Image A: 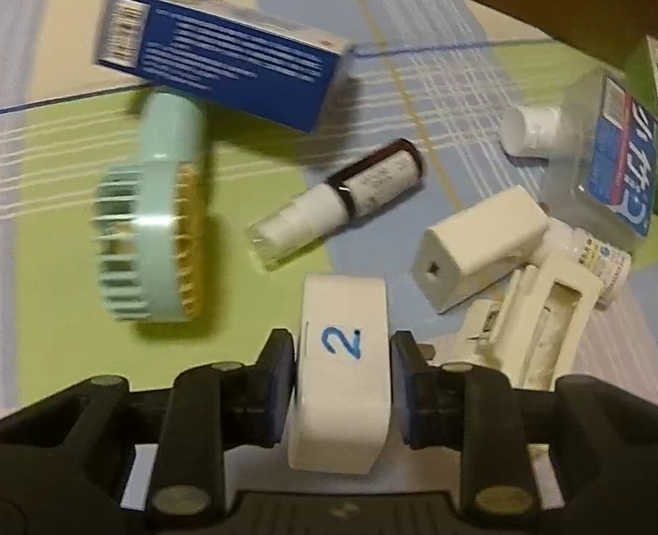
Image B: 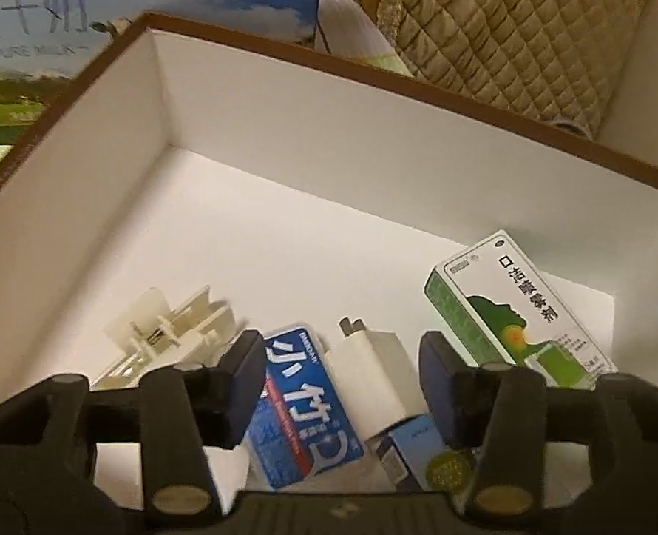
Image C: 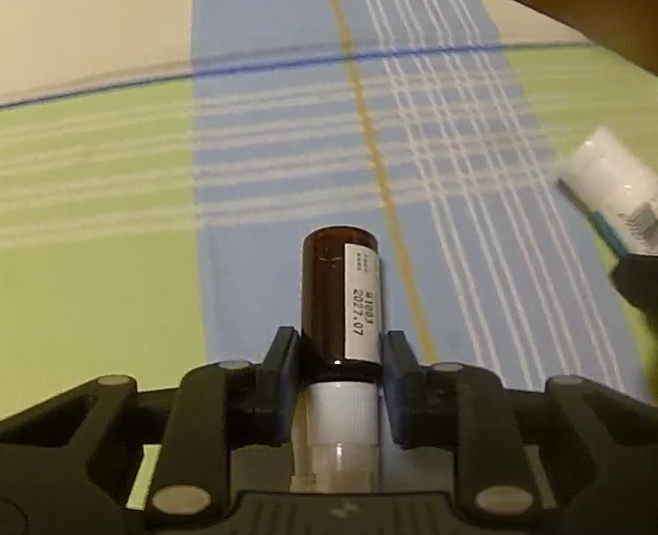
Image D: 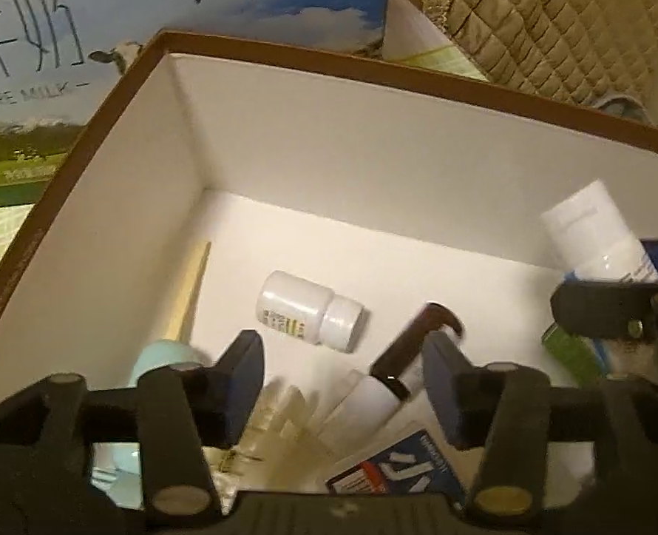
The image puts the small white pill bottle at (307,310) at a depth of 25.7 cm.
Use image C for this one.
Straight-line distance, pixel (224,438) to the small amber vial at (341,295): 7.5 cm.
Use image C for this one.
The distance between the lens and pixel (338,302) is 15.0 cm.
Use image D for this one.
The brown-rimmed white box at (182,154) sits 26.9 cm from the camera.
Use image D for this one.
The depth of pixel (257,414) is 22.2 cm.
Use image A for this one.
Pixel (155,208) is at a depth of 18.1 cm.
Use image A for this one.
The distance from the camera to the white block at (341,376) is 13.7 cm.
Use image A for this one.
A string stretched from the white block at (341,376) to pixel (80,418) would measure 7.0 cm.
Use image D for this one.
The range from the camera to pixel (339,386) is 26.1 cm.
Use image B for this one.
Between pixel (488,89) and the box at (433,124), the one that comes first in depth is the box at (433,124).
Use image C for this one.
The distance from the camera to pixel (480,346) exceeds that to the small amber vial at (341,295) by 2.6 cm.
